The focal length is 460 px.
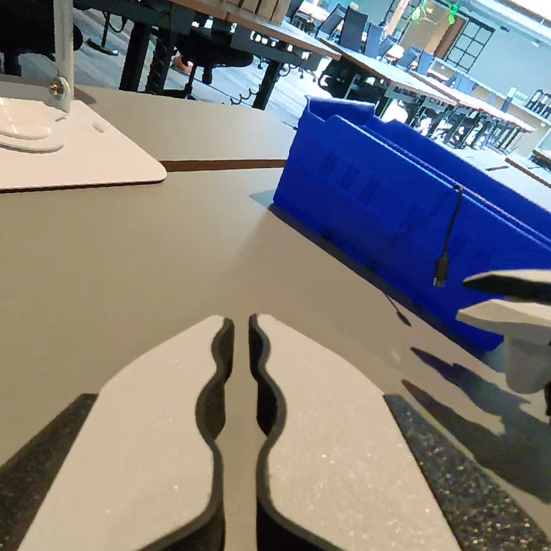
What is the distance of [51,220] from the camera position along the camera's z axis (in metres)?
0.30

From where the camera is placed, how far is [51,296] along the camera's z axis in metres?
0.24

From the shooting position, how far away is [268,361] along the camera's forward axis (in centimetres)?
10.5

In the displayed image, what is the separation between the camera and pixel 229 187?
1.600 ft

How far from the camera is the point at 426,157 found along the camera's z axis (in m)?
0.62

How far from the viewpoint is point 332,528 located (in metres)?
0.06

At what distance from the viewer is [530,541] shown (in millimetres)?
65

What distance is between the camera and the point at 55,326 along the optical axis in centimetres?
22.5

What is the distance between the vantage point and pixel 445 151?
1.986ft
